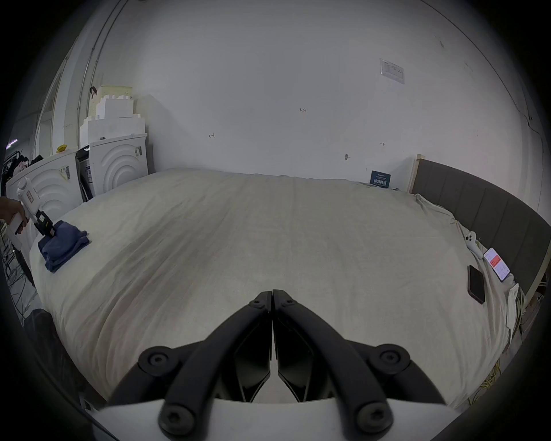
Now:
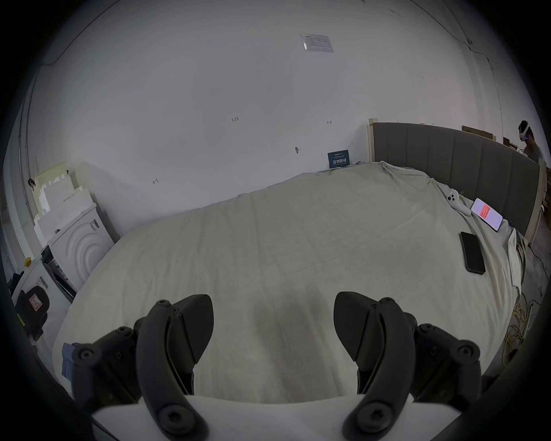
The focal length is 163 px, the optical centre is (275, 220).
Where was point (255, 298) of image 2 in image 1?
[280, 237]
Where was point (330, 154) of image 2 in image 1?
[374, 172]
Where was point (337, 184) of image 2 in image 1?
[373, 195]
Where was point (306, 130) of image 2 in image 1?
[360, 142]
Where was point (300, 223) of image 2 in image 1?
[333, 206]
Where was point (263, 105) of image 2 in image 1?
[330, 107]
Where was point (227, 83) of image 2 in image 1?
[306, 78]
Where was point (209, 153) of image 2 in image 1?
[269, 130]
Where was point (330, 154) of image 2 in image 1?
[373, 172]
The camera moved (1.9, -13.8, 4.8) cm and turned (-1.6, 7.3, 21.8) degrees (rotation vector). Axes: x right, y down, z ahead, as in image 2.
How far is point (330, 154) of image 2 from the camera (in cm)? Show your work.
Same point in image 1: (373, 172)
Lens distortion: too large to triangulate
Estimated depth ≈ 104.3 cm
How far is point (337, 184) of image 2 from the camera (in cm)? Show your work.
Same point in image 1: (373, 195)
Lens distortion: too large to triangulate
Estimated depth ≈ 75.2 cm
